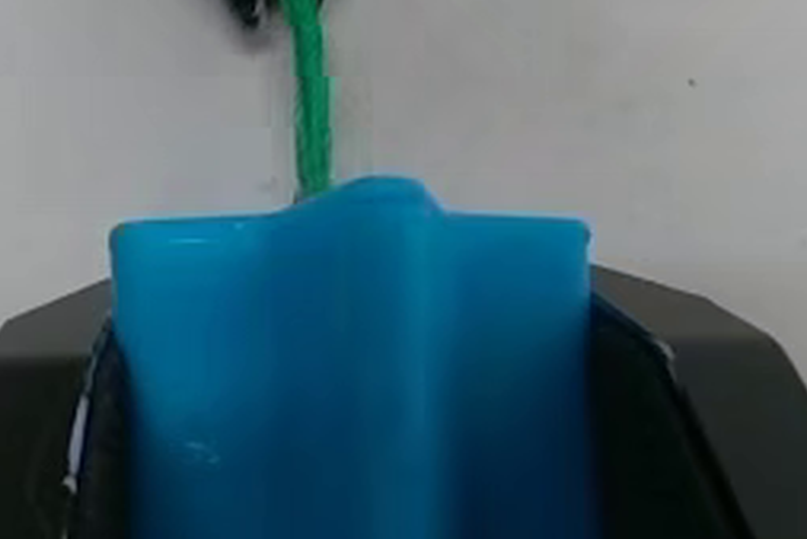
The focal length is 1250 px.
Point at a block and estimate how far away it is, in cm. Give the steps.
Location: (358, 438)
Edge pixels: (137, 442), (589, 420)
Span in the image = √((589 - 137)² + (442 - 420)²) = 453 px
True span ≈ 2.9 cm
Depth = focal length × true span / span in the image = 1250 × 2.9 / 453 = 8.0 cm
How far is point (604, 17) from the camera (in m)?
0.11
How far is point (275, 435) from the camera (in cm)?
8.1
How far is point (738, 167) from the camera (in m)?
0.11
